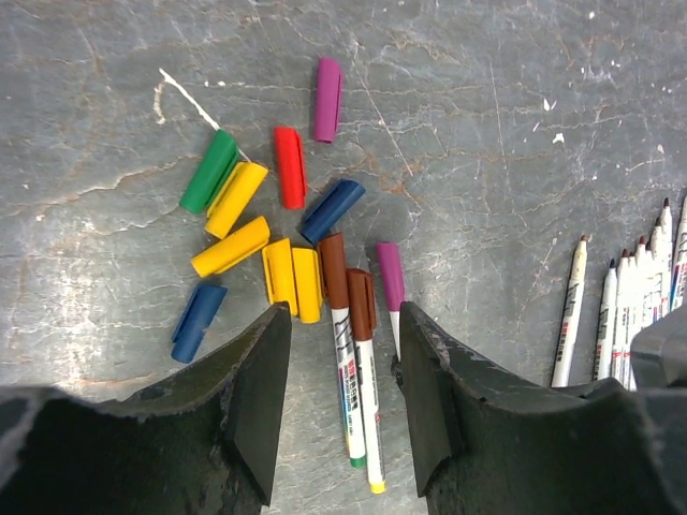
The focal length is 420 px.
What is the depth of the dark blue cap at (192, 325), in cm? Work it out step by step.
Real size ≈ 4.0 cm
Edge pixels: (176, 359), (213, 285)
Apparent size = √((213 - 176)² + (359 - 285)²) = 83 px
Distance = focal length · real size / apparent size = 420 · 4.0 / 83 = 20.2 cm
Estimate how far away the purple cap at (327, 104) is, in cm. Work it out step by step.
Real size ≈ 4.2 cm
Edge pixels: (325, 142), (331, 58)
Apparent size = √((331 - 325)² + (142 - 58)²) = 84 px
Distance = focal length · real size / apparent size = 420 · 4.2 / 84 = 21.0 cm
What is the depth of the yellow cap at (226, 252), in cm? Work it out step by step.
Real size ≈ 4.1 cm
Edge pixels: (196, 272), (267, 227)
Apparent size = √((267 - 196)² + (272 - 227)²) = 84 px
Distance = focal length · real size / apparent size = 420 · 4.1 / 84 = 20.5 cm
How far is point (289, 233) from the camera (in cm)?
22.8
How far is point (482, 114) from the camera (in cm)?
26.6
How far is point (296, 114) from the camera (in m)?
0.222
